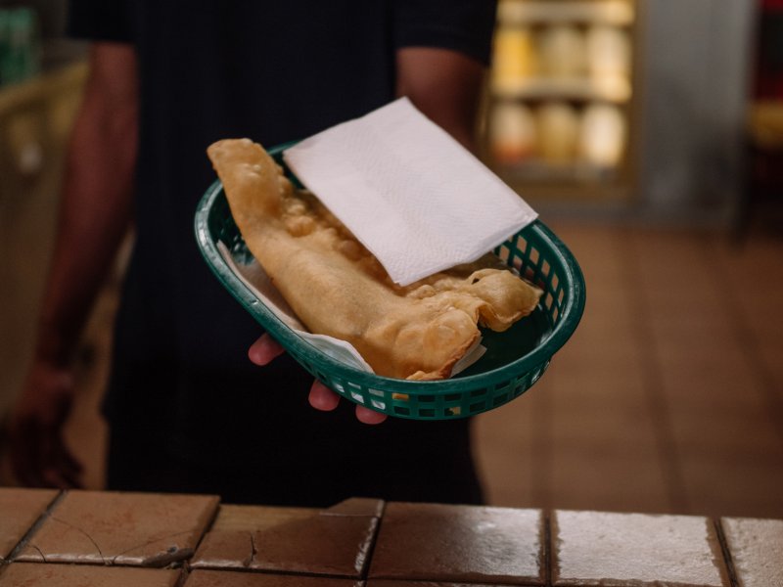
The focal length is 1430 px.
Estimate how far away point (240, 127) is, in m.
1.175
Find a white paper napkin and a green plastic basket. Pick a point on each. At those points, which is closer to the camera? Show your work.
White paper napkin: pixel (408, 192), depth ≈ 89.8 cm
Green plastic basket: pixel (436, 396), depth ≈ 77.3 cm
Comparison: 77.3 < 89.8
Answer: green plastic basket
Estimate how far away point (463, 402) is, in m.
0.772
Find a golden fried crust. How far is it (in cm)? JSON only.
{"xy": [357, 277], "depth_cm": 86.3}
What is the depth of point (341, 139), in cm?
94.9
